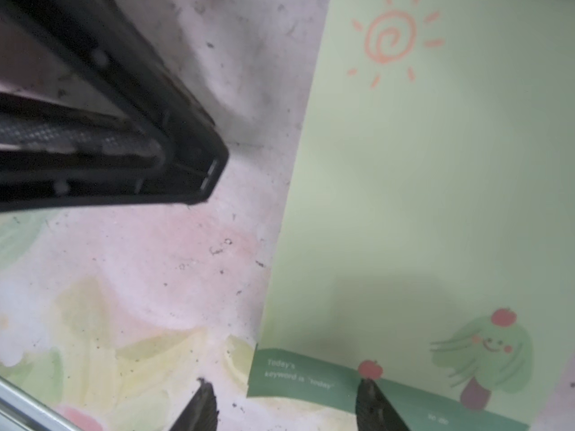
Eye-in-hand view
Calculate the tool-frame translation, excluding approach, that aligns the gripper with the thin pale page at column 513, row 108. 2.2 inches right, 3.1 inches up
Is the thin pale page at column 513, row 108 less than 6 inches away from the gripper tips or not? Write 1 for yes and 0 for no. 1
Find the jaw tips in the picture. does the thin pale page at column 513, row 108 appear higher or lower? higher
